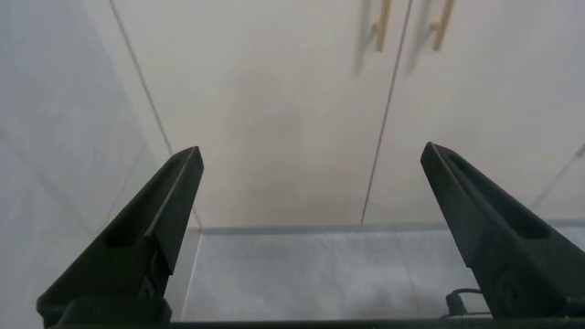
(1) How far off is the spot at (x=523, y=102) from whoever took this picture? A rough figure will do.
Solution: ~49 cm
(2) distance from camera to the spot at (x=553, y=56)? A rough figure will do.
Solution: ~43 cm
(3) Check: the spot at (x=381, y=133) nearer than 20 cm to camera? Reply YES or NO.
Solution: NO
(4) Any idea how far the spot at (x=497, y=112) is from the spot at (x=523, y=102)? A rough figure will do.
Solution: ~4 cm
